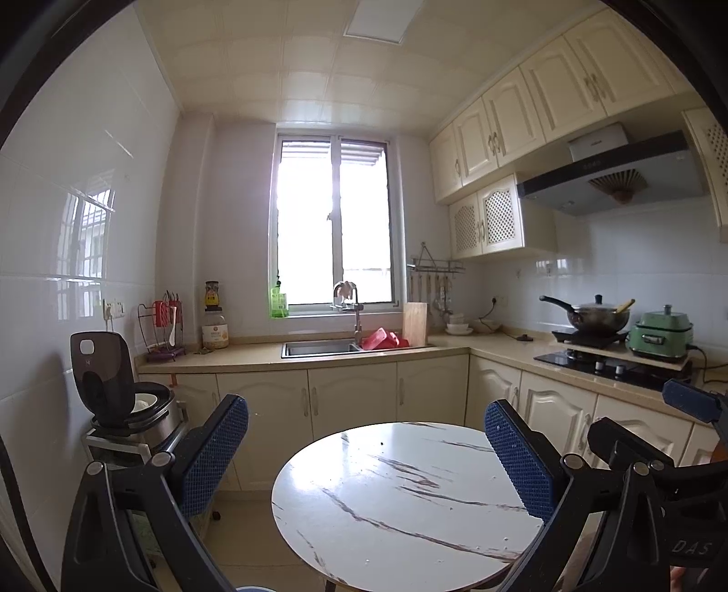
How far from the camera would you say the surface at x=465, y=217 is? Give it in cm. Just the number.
214
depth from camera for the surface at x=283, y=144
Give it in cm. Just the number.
222
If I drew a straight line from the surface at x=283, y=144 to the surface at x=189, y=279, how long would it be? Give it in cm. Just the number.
147
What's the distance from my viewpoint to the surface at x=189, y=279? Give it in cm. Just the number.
168
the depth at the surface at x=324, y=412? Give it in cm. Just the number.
154
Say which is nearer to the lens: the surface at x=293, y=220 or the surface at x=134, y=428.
surface at x=134, y=428
